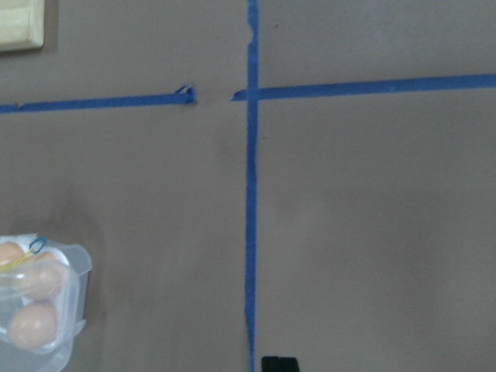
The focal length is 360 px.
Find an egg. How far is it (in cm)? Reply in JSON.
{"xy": [32, 329], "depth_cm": 32.8}
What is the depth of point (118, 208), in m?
0.354
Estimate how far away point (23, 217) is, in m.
0.389
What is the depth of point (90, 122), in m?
0.362
